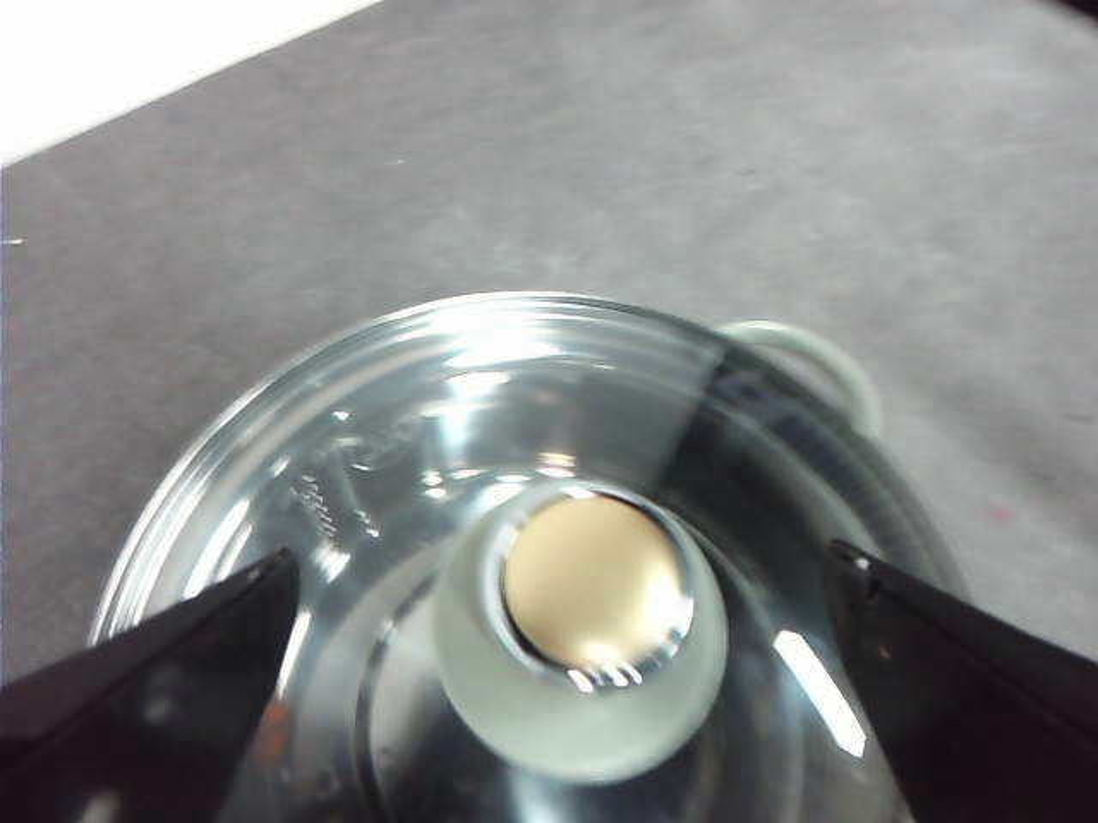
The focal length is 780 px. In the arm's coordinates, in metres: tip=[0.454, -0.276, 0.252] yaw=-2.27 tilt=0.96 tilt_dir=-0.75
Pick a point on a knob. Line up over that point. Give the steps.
Knob: at (582, 645)
Spot straight below the gripper: (550, 641)
Gap right in the picture ≈ 0.007 m
Gap up in the picture ≈ -0.001 m
Picture right, in the arm's axes = (cos(yaw), sin(yaw)) = (cos(-2.27), sin(-2.27)) = (-0.644, -0.765)
Picture up, in the arm's axes = (-sin(yaw), cos(yaw)) = (0.765, -0.644)
Move = gap right * picture right + gap up * picture up = 0.007 * (-0.644, -0.765) + (-0.001) * (0.765, -0.644) = (-0.005, -0.005) m
Target = tip + move = (0.454, -0.276) + (-0.005, -0.005) = (0.449, -0.281) m
Length of the move = sqrt((-0.005)^2 + (-0.005)^2) = 0.007 m
Lined up to begin with (within 0.02 m)? 0.007 < 0.02, so yes
